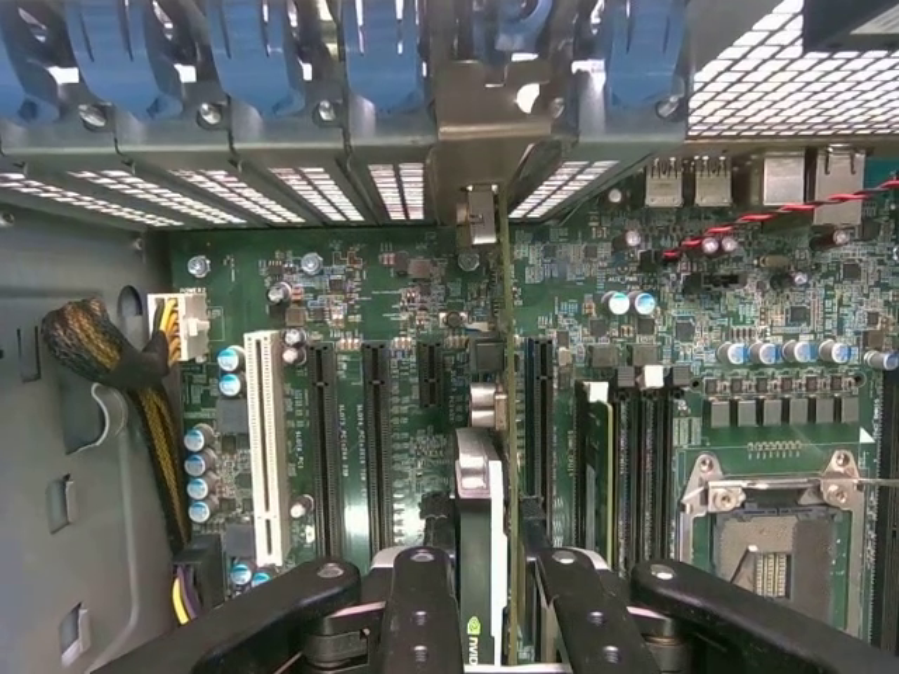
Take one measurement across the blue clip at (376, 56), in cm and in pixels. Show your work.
Real size ≈ 1.2 cm
Edges: (346, 59), (421, 52)
Apparent size = √((421 − 346)² + (59 − 52)²) = 75 px
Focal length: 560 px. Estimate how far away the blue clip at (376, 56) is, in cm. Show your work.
Distance = focal length × real size / apparent size = 560 × 1.2 / 75 = 9.0 cm
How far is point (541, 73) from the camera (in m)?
0.097
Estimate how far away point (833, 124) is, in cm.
16.1
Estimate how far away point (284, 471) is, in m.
0.207
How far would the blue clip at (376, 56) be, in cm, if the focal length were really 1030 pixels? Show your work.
Distance = focal length × real size / apparent size = 1030 × 1.2 / 75 = 16.5 cm
